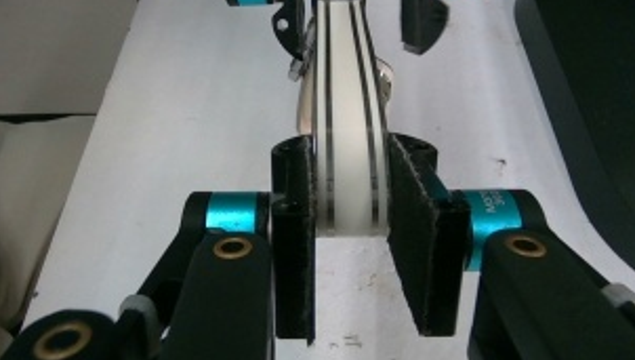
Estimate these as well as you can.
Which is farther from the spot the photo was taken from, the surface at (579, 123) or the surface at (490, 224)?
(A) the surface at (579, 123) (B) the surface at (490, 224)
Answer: (A)
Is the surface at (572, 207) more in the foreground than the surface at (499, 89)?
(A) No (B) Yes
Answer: (B)
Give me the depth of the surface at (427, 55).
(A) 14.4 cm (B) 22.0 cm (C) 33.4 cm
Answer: (C)
